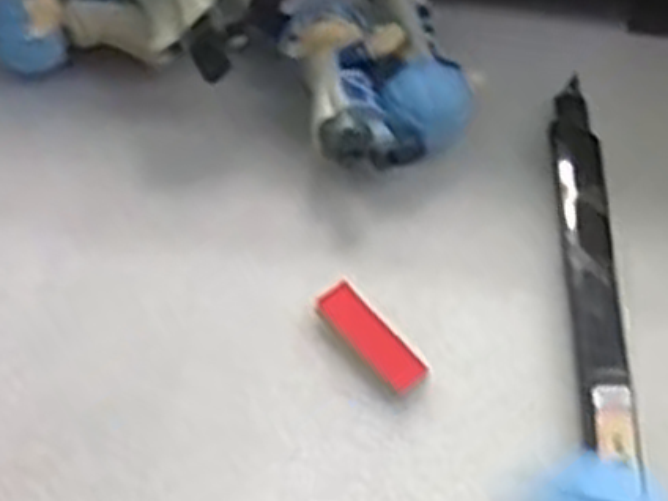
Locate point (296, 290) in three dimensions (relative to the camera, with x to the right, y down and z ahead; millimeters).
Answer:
(-11, 12, 356)

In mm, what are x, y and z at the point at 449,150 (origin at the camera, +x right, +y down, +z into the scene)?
(36, -31, 378)

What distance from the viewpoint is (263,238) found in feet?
1.196

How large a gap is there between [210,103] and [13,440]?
0.406 feet

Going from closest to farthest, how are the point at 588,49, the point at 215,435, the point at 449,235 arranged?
the point at 215,435 < the point at 449,235 < the point at 588,49

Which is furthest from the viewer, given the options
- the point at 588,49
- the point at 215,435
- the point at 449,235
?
the point at 588,49

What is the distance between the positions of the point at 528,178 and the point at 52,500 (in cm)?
16.8

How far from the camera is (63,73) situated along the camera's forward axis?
0.394 meters

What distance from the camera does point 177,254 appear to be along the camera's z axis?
36.1cm

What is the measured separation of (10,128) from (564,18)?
0.615 feet

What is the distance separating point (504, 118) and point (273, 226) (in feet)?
0.271

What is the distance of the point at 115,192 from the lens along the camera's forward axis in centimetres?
37.0

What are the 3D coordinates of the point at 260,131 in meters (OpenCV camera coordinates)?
(-0.023, -0.038, 0.384)

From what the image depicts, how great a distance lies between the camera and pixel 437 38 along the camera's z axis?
15.36 inches

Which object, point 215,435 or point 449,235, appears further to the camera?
point 449,235

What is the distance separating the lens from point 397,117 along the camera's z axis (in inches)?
14.31

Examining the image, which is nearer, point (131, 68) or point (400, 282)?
point (400, 282)

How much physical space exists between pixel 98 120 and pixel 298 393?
0.115 m

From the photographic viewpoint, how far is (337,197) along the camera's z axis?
1.226 feet

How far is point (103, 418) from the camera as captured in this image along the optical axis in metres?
0.333

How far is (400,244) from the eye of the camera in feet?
1.198

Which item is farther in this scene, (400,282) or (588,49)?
(588,49)

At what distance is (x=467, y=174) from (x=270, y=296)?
0.074 meters
